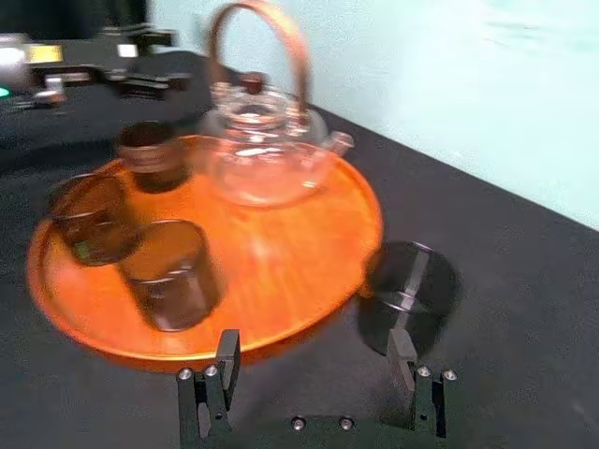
Estimate depth: the spot at (67,431). Maybe 9.1 in.
Need depth of the tray at (281,242) from the camera. The tray at (281,242) sits about 14.1 in away.
Find the depth of the spot at (346,396). It's roughly 9.8 in from the lens.
